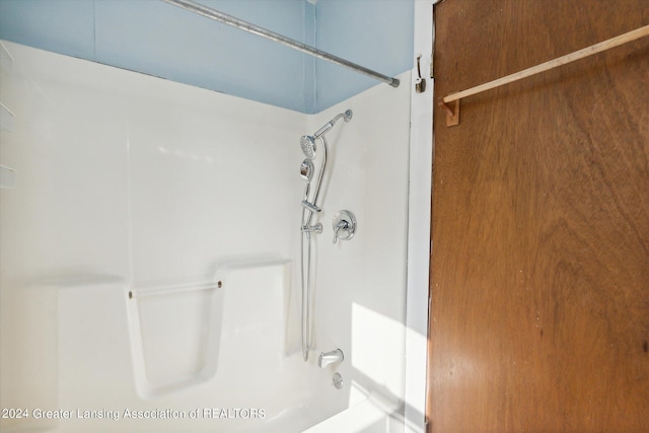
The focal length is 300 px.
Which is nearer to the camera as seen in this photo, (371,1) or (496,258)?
(496,258)

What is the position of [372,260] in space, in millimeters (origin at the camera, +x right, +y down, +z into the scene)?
(210, 190, 1319)

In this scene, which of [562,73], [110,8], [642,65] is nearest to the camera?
[642,65]

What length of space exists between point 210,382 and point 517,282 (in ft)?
4.35

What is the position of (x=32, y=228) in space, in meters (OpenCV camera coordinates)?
(-1.05, 0.04, 1.09)

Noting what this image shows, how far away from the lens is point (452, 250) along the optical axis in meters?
1.05

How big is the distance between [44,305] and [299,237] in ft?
3.59

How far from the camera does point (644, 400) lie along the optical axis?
67 centimetres

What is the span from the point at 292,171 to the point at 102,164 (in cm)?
86

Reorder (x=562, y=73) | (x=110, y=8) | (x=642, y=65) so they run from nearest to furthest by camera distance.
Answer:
(x=642, y=65), (x=562, y=73), (x=110, y=8)

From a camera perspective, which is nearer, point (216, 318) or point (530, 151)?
point (530, 151)

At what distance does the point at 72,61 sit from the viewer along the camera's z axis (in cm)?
114

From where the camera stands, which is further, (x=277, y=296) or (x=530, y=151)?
(x=277, y=296)

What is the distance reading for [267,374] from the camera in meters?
1.55

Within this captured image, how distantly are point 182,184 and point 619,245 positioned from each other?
1.52 metres

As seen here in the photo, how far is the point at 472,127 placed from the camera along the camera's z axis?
1004 millimetres

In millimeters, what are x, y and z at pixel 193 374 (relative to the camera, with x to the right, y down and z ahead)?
(-614, 739, 1417)

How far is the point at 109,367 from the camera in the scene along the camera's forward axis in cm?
118

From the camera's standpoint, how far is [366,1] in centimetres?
143

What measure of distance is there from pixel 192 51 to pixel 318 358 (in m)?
1.60

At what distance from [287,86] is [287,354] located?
148 centimetres

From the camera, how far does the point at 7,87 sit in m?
1.04

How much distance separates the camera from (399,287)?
3.95ft
